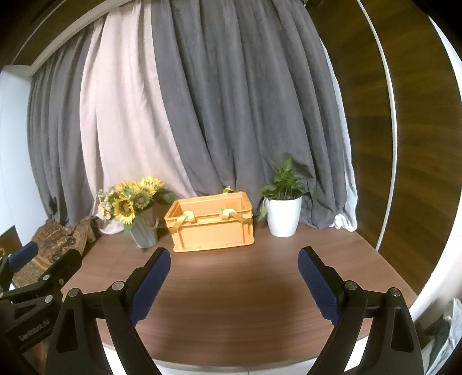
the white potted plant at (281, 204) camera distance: 572 millimetres
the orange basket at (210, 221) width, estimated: 276 millimetres
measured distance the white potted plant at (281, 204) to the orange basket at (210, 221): 237 millimetres
